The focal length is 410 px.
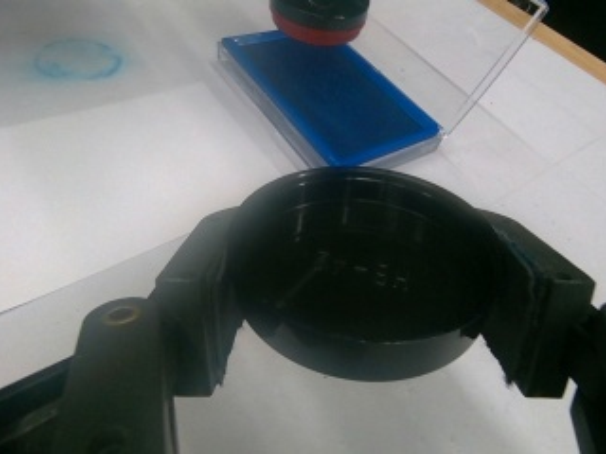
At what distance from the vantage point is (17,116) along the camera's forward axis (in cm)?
22.5

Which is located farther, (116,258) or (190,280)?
(116,258)

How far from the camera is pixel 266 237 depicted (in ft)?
0.28

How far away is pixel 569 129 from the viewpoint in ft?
1.00

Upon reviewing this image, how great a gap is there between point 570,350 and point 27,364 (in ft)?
0.56

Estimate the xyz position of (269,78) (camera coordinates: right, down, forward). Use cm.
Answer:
(-2.0, -9.2, 25.6)

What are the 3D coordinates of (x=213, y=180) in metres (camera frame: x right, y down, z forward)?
(-0.047, -0.024, 0.218)

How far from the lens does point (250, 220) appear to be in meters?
0.09

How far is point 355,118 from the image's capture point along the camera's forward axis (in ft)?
0.81

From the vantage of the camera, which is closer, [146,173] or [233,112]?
[146,173]

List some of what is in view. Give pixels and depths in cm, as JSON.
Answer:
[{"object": "shallow round black cap", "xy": [364, 271], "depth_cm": 8.2}]

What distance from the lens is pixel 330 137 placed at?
0.23 m

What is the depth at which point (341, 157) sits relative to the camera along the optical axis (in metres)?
0.22

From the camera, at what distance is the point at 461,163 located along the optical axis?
0.850ft

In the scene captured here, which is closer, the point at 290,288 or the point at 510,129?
the point at 290,288

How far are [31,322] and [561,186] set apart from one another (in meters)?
0.30

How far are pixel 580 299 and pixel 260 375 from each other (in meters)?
0.12

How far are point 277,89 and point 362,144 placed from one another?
64mm
